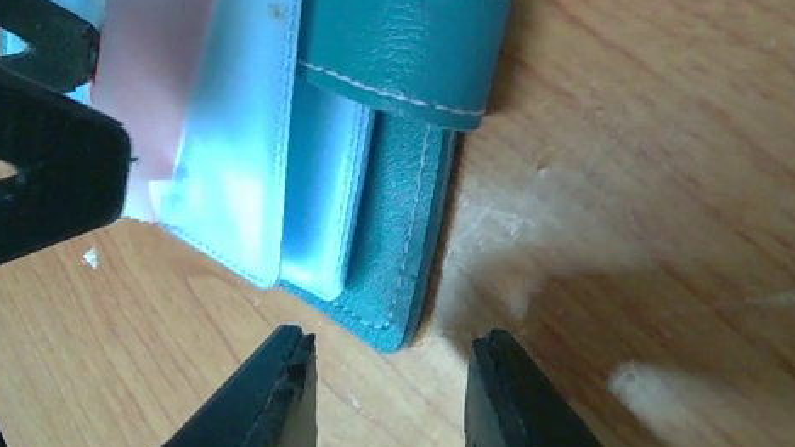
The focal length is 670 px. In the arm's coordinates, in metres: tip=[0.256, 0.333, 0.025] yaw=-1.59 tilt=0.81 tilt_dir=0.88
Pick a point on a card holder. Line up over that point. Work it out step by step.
Card holder: pixel (398, 38)
Where the gripper would land: (449, 332)
Gap right in the image ≈ 0.004 m
Gap up in the image ≈ 0.044 m
Image right, in the arm's axes = (cos(yaw), sin(yaw)) = (cos(-1.59), sin(-1.59)) = (-0.019, -1.000)
Image up, in the arm's axes = (-sin(yaw), cos(yaw)) = (1.000, -0.019)
Move = gap right · image right + gap up · image up = 0.004 · (-0.019, -1.000) + 0.044 · (1.000, -0.019) = (0.044, -0.005) m
Target = tip + move = (0.256, 0.333) + (0.044, -0.005) = (0.300, 0.328) m
Distance to move = √(0.044² + (-0.005)²) = 0.044 m
Lined up before the move (within 0.02 m)? 0.044 ≥ 0.02, so no
